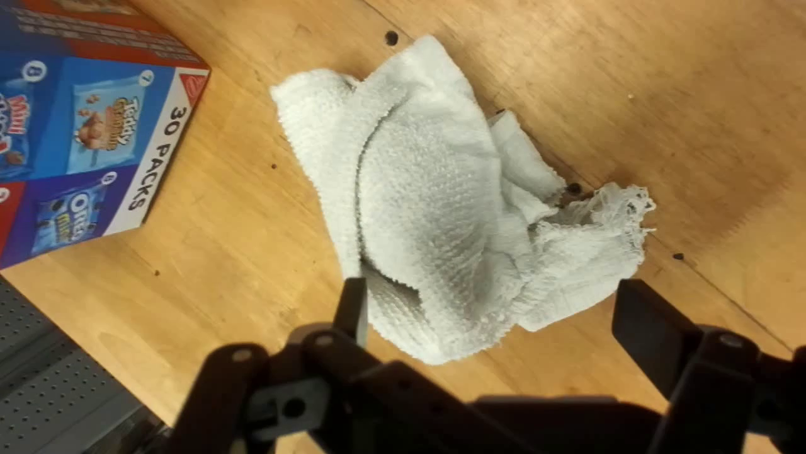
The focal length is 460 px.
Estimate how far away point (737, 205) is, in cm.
28.3
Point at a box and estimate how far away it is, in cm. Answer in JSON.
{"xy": [104, 79], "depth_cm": 27.8}
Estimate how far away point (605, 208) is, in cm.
26.9
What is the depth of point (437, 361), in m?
0.273
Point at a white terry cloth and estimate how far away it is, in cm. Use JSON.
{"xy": [480, 260], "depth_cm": 25.8}
